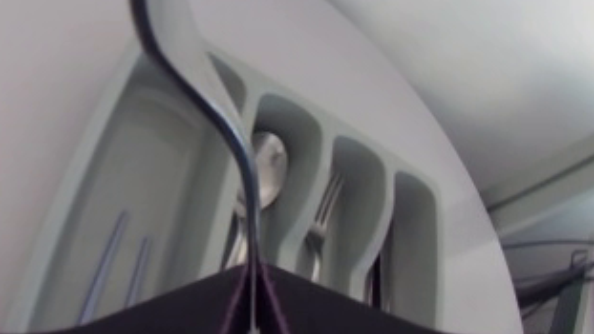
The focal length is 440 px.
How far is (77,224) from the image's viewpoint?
231 millimetres

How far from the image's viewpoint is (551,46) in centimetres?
60.1

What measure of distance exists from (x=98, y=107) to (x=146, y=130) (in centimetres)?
7.2

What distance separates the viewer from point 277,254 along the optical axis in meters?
0.284

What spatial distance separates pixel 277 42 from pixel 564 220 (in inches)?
36.28

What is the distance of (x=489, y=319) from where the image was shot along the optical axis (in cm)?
45.4

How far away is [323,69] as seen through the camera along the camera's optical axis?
0.452 meters

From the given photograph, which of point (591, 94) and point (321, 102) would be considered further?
point (591, 94)

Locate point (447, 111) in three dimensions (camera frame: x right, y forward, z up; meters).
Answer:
(0.274, 0.750, 0.099)

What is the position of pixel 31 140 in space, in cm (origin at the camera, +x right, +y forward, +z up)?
(-16.4, 23.4, 1.6)

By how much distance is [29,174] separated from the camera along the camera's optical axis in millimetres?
225

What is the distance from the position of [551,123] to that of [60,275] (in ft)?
2.783

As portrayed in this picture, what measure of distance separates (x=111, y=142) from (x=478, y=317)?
41.6 centimetres

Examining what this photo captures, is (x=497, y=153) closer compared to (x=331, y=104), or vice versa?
(x=331, y=104)

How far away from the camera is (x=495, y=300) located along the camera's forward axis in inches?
18.78

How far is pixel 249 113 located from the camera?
27.5 cm

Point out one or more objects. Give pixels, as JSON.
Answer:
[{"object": "slim silver metal fork", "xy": [167, 10]}]

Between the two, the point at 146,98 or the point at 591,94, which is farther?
the point at 591,94
